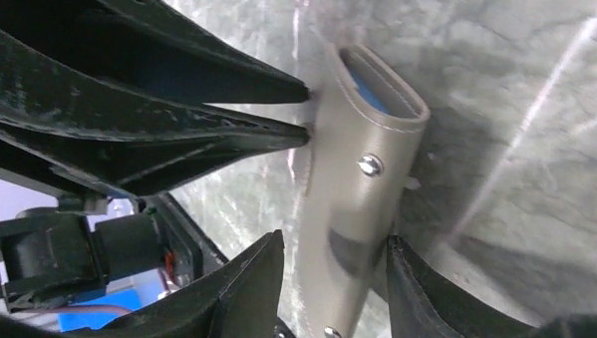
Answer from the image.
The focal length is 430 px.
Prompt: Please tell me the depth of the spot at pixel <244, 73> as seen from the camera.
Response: 0.182 m, roughly.

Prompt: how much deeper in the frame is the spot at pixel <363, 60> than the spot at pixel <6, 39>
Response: Looks like 0.035 m.

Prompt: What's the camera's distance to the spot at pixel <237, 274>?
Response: Its depth is about 0.102 m.

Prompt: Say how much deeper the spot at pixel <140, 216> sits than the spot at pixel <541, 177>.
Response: The spot at pixel <140, 216> is 0.356 m farther back.

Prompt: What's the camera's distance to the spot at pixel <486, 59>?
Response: 0.125 m or so.

